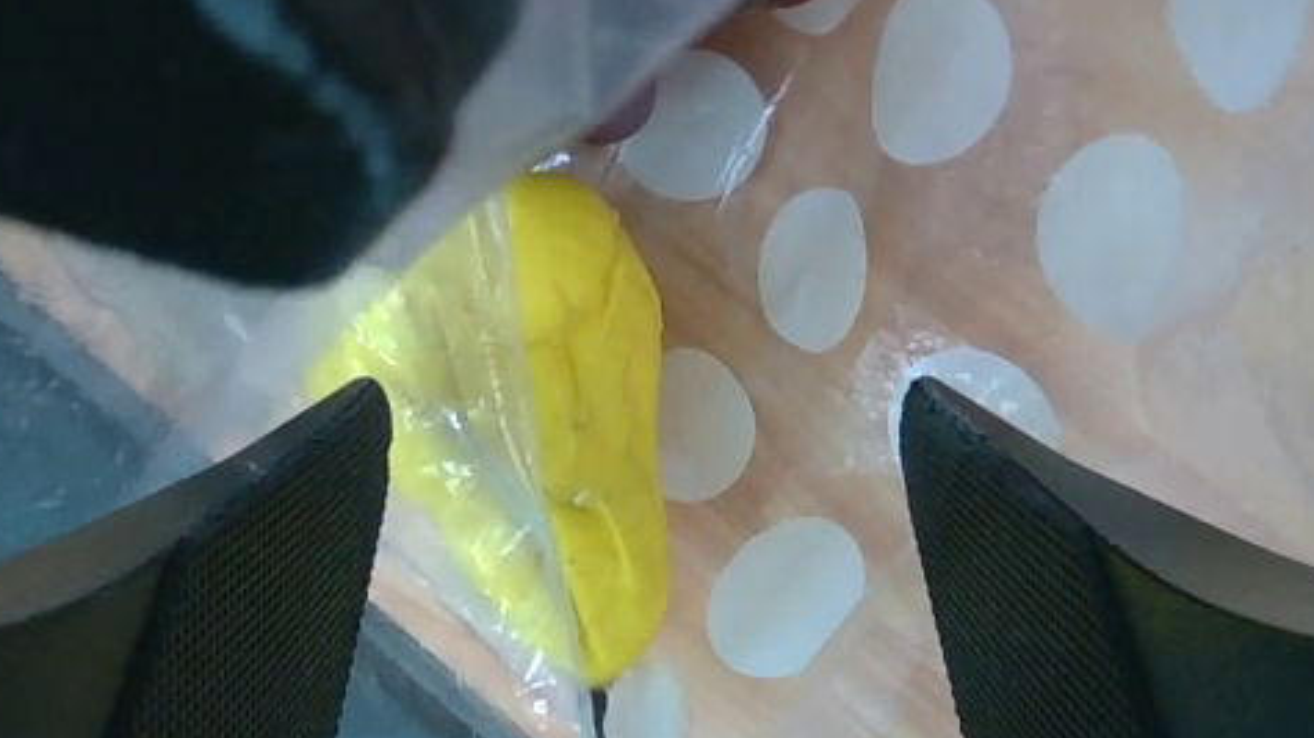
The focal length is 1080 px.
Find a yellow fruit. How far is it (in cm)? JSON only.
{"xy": [504, 429], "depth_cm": 19.6}
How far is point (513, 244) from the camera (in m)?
0.191
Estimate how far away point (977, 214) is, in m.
0.201
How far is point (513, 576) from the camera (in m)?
0.204
